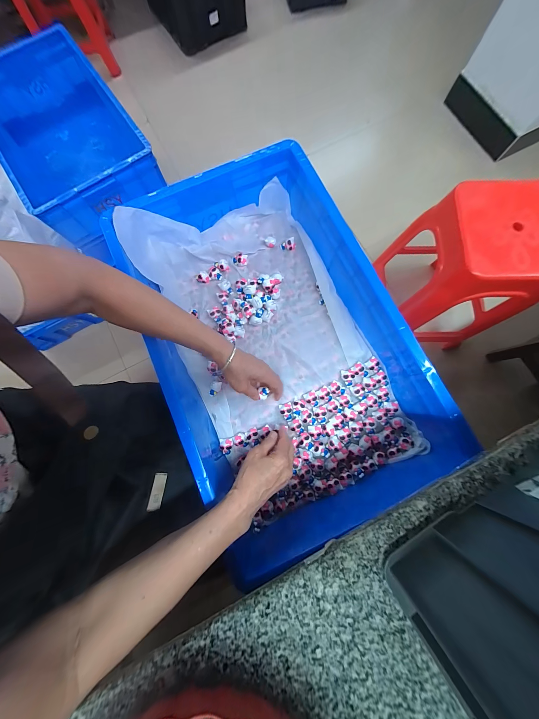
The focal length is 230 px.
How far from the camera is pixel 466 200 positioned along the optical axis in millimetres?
581

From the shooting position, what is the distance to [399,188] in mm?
1435

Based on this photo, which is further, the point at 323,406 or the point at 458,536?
the point at 323,406

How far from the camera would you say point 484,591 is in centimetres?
15.7

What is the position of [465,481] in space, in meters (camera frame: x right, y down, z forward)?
(0.197, 0.123, 0.232)

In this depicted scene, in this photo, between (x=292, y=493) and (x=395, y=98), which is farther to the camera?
(x=395, y=98)

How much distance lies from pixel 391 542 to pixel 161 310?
36.8 centimetres

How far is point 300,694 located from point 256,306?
0.493 metres

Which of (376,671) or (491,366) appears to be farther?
(491,366)

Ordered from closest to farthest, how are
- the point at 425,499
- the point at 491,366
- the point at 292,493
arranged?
the point at 425,499
the point at 292,493
the point at 491,366

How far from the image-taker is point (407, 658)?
20.3 centimetres

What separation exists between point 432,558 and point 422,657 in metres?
0.096

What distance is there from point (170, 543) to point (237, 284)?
45.0cm

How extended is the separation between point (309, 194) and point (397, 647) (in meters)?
0.639

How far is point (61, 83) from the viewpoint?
0.902 meters

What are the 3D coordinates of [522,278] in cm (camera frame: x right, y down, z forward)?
(60.1, -19.3, 54.6)

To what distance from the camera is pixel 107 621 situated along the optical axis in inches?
8.89

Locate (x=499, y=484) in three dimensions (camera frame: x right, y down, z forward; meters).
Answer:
(0.228, 0.124, 0.229)

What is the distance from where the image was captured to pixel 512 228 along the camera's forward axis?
0.561m

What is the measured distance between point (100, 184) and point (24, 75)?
723 millimetres

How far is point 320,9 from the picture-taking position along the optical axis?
1380 millimetres

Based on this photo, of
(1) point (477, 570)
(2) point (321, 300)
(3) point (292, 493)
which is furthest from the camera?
(2) point (321, 300)

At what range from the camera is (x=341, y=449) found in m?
0.435
